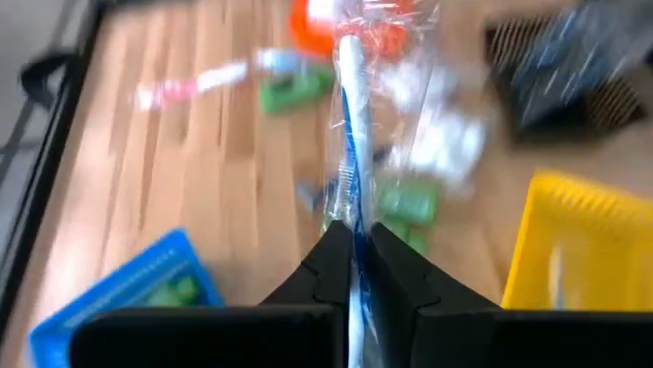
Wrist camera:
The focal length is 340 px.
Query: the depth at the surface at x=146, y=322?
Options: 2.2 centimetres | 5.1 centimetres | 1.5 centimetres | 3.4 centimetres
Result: 3.4 centimetres
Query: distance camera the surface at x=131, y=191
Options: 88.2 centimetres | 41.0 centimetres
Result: 41.0 centimetres
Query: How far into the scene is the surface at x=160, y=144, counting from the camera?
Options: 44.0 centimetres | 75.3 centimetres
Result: 44.0 centimetres
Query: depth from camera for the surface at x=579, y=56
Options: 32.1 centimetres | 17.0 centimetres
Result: 32.1 centimetres
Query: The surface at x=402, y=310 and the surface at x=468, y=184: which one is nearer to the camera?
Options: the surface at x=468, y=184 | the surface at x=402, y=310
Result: the surface at x=402, y=310
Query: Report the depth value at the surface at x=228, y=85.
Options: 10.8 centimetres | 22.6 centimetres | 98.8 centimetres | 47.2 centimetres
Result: 47.2 centimetres
